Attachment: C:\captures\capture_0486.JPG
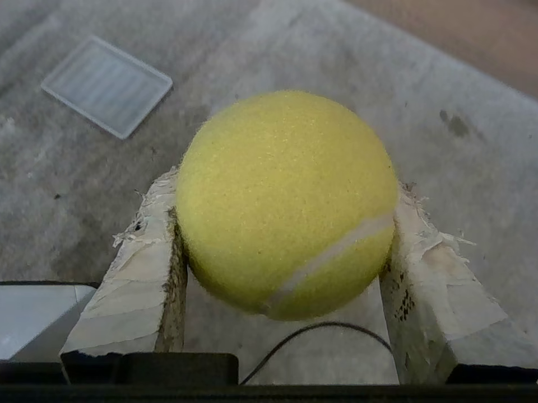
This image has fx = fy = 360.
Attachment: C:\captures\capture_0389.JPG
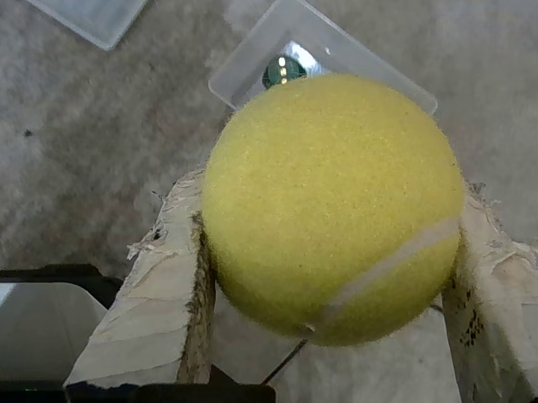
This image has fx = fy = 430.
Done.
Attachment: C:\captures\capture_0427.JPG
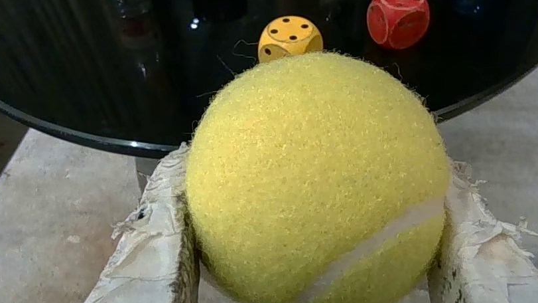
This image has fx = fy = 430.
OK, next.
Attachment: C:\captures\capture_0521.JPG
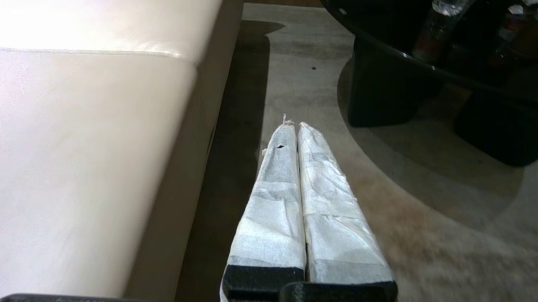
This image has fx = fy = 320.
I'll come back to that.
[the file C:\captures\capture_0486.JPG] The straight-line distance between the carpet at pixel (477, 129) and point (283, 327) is 58.4 cm.
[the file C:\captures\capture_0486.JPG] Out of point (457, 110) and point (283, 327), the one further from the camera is point (457, 110).
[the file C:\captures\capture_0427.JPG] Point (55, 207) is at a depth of 90.8 cm.
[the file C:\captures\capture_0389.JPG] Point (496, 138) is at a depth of 62.2 cm.
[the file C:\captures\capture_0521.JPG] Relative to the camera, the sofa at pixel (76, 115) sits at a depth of 43.7 cm.
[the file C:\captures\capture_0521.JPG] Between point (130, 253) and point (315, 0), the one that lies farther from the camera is point (315, 0).
